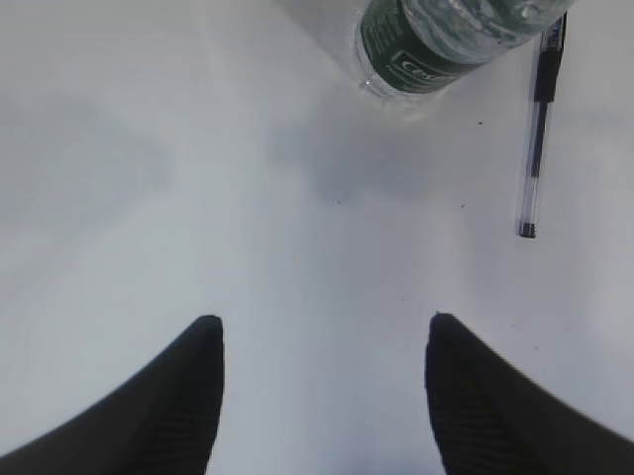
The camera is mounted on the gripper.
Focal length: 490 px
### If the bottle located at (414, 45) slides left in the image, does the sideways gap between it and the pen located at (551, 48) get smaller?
no

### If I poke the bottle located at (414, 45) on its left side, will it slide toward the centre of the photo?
no

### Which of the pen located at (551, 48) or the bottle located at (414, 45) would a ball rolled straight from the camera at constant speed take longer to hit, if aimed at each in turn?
the pen

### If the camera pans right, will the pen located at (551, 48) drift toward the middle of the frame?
yes

